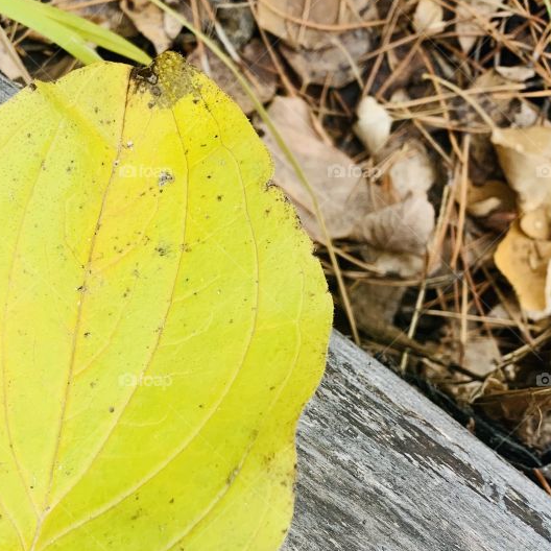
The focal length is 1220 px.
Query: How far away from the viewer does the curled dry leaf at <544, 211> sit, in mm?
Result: 366 mm.
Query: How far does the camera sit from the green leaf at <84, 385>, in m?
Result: 0.242 m.
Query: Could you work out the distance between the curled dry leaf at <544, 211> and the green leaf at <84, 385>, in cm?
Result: 18.8 cm.
